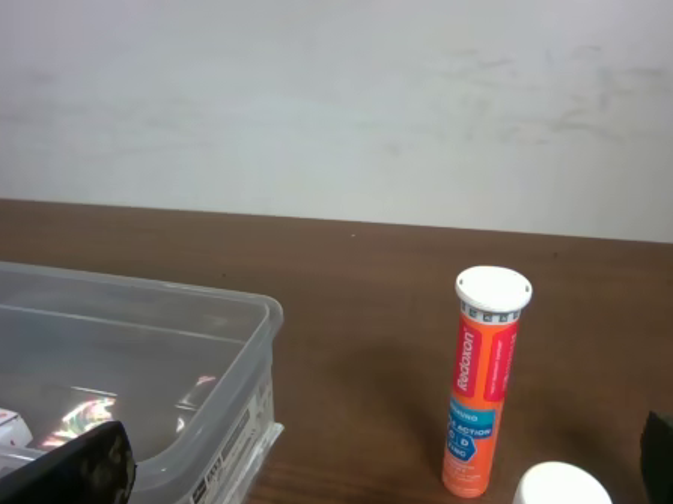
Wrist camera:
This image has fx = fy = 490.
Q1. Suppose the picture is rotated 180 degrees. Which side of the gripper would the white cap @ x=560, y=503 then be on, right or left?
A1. left

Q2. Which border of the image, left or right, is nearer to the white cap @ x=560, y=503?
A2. right

